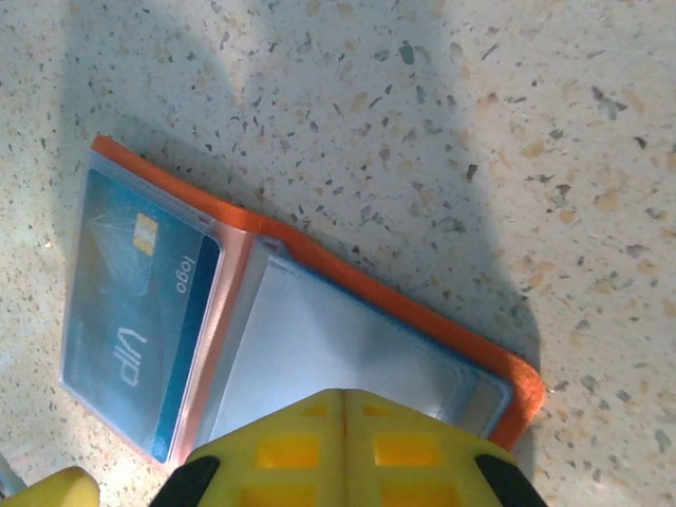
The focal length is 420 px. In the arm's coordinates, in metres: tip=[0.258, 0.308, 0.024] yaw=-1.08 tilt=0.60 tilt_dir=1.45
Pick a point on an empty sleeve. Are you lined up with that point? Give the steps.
Empty sleeve: at (338, 349)
Spot straight below the gripper: (374, 384)
Gap right in the image ≈ -0.005 m
Gap up in the image ≈ 0.012 m
Image right, in the arm's axes = (cos(yaw), sin(yaw)) = (cos(-1.08), sin(-1.08)) = (0.471, -0.882)
Image up, in the arm's axes = (-sin(yaw), cos(yaw)) = (0.882, 0.471)
Move = gap right * image right + gap up * image up = -0.005 * (0.471, -0.882) + 0.012 * (0.882, 0.471) = (0.008, 0.010) m
Goal = tip + move = (0.258, 0.308) + (0.008, 0.010) = (0.266, 0.318) m
Distance to move = sqrt(0.008^2 + 0.010^2) = 0.013 m
Lined up (within 0.02 m)? 0.013 < 0.02, so yes
